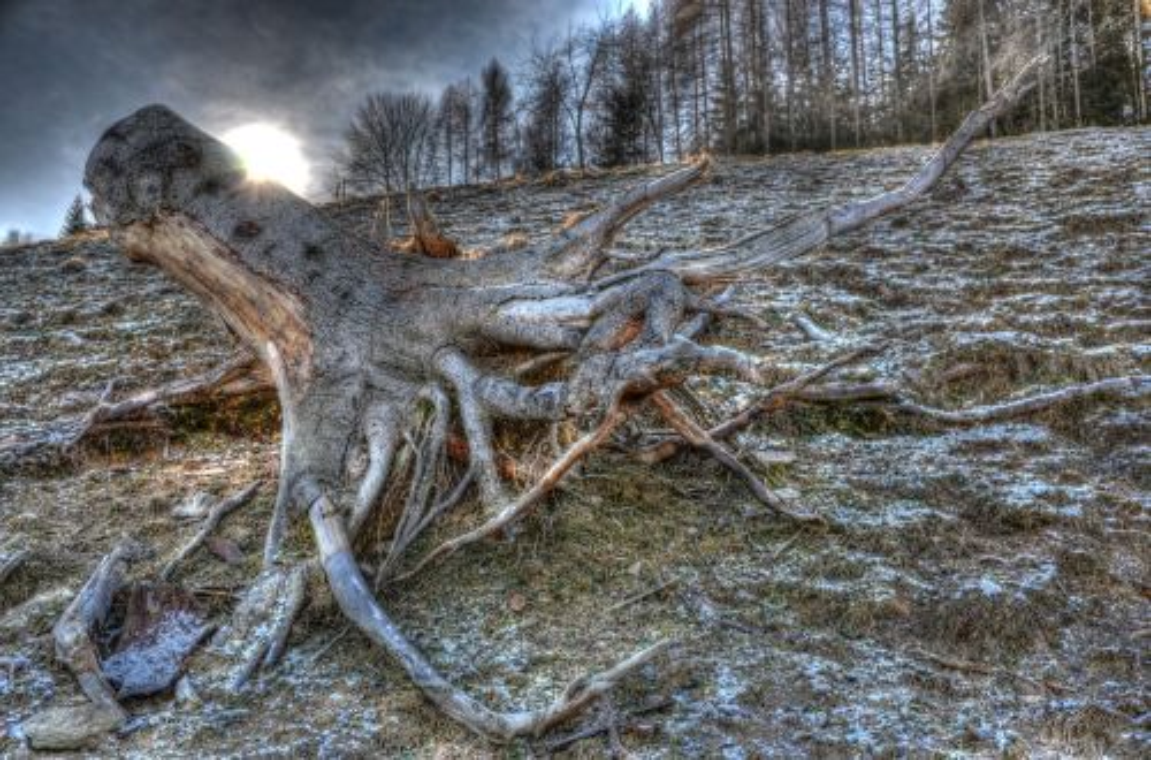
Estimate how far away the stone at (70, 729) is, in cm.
252.7
